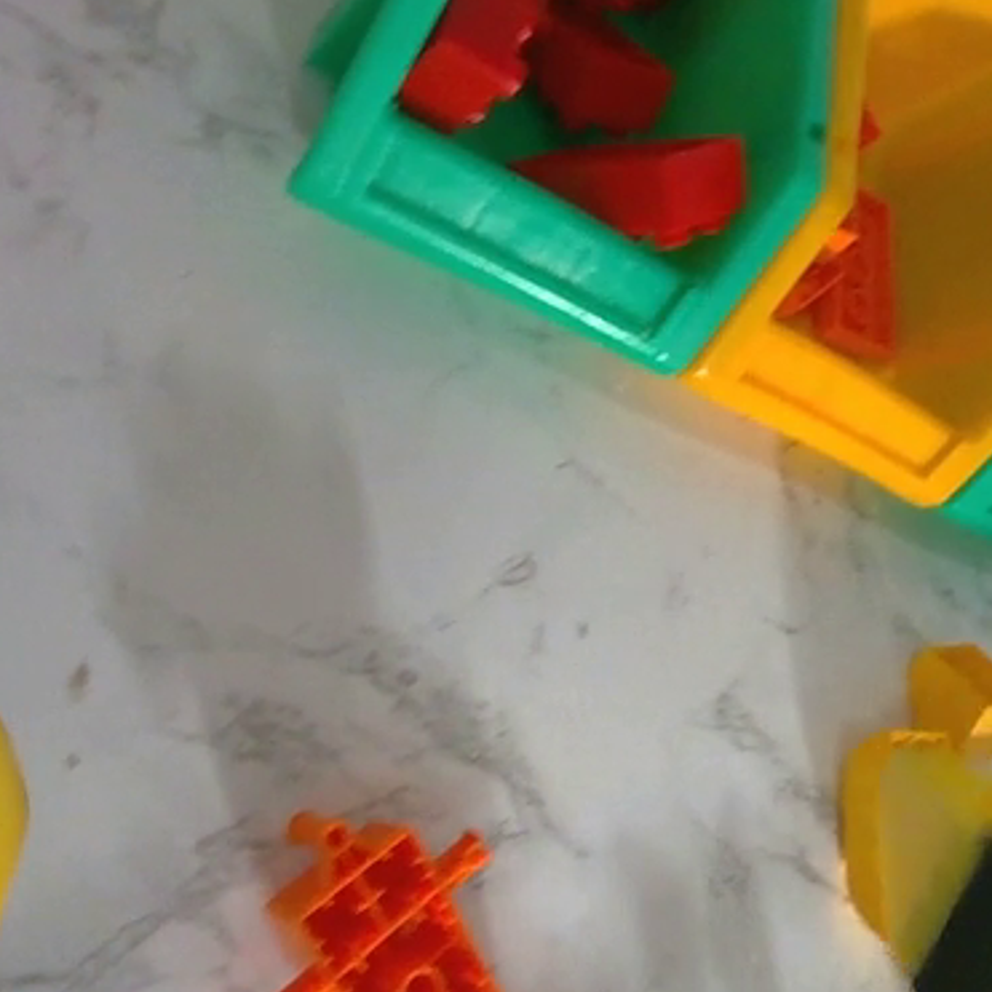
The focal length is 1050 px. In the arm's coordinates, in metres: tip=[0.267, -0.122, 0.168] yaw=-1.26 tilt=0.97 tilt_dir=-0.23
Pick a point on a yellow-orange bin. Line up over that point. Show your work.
Yellow-orange bin: at (955, 62)
Going straight down, the gripper lands at: (90, 745)
Offset right in the picture: about 0.267 m
Offset up in the picture: about 0.248 m
Picture right, in the arm's axes = (cos(yaw), sin(yaw)) = (cos(-1.26), sin(-1.26)) = (0.306, -0.952)
Picture up, in the arm's axes = (-sin(yaw), cos(yaw)) = (0.952, 0.306)
Move = offset right * picture right + offset up * picture up = 0.267 * (0.306, -0.952) + 0.248 * (0.952, 0.306) = (0.318, -0.178) m
Target = tip + move = (0.267, -0.122) + (0.318, -0.178) = (0.585, -0.300) m
Length of the move = sqrt(0.318^2 + (-0.178)^2) = 0.364 m
Lined up to begin with (within 0.02 m)? 0.364 >= 0.02, so no
